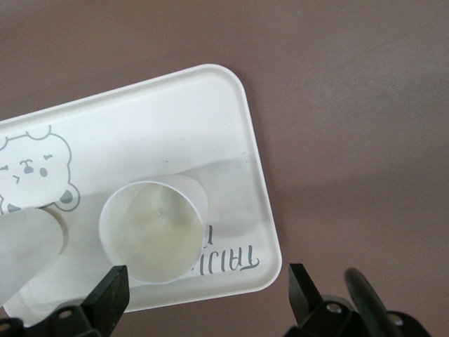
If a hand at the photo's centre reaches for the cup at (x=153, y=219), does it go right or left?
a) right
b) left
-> b) left
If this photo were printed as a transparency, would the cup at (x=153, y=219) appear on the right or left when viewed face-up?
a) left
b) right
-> a) left
